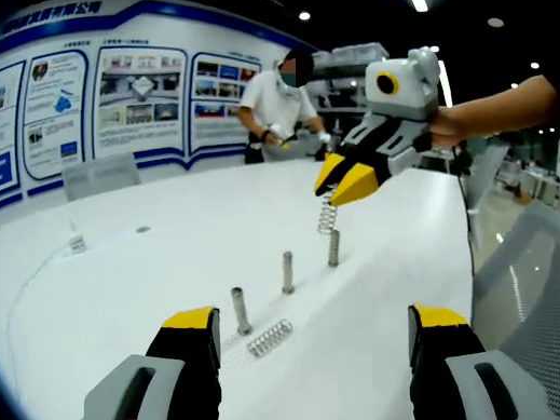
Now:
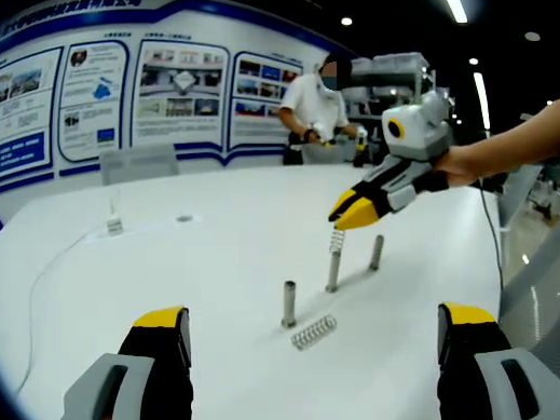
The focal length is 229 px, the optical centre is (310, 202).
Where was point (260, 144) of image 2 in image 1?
[221, 145]
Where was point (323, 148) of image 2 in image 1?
[281, 147]
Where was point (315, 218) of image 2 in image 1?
[273, 216]
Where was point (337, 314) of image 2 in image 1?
[294, 317]
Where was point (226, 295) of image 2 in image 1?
[183, 305]
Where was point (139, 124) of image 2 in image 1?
[101, 135]
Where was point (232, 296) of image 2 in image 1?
[189, 306]
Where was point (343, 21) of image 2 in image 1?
[301, 15]
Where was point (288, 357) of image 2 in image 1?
[247, 367]
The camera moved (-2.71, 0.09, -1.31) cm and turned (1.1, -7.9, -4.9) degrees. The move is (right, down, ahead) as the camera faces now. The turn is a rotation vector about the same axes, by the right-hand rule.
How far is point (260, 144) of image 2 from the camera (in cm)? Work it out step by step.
Same point in image 1: (221, 145)
Lens distortion: too large to triangulate
Depth by eye ≈ 251.6 cm
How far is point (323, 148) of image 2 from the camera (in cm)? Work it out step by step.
Same point in image 1: (281, 147)
Lens distortion: small
Corrected for the turn = (281, 147) rotated by (-1.1, 7.9, 4.9) degrees = (317, 151)
Parallax in x = 317 - 323 = -6 px, too small to triangulate
Depth by eye ≈ 161.3 cm
